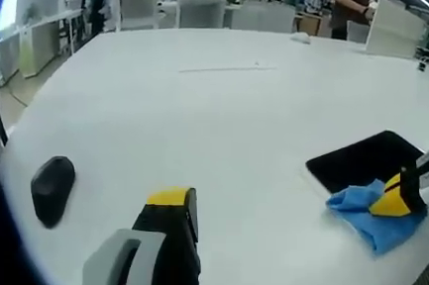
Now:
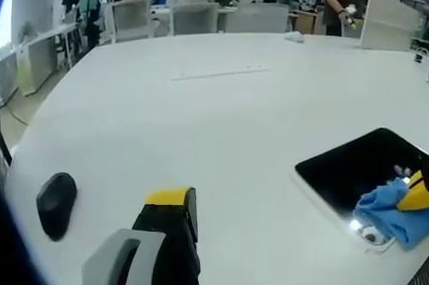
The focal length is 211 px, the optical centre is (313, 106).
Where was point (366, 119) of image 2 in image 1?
[370, 122]
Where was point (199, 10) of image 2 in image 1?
[206, 5]
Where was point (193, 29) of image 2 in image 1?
[199, 23]
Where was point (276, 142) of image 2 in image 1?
[285, 138]
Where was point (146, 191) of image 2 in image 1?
[147, 184]
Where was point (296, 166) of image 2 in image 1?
[306, 163]
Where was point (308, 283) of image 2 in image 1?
[318, 280]
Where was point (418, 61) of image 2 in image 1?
[421, 70]
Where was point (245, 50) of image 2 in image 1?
[251, 48]
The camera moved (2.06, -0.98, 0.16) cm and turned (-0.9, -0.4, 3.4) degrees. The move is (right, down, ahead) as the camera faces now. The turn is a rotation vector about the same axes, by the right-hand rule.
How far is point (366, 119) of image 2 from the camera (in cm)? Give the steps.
Match in image 1: (370, 122)
Lens distortion: small
Without the rotation = (370, 122) rotated by (0.9, 0.4, -3.4) degrees = (372, 115)
Disparity in x = 372 - 366 = 6 px, too small to triangulate
Estimated depth ~ 47.3 cm
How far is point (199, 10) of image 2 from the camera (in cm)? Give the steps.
Match in image 1: (206, 5)
Lens distortion: too large to triangulate
Estimated depth ~ 150.1 cm
